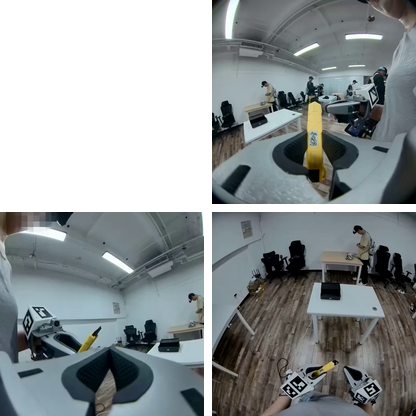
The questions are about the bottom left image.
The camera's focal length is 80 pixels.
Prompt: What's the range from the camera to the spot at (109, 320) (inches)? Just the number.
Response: 124.1

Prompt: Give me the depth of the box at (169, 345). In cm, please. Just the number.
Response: 68.4

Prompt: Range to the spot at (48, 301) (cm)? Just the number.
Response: 193.7

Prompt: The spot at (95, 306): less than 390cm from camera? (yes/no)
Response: Yes

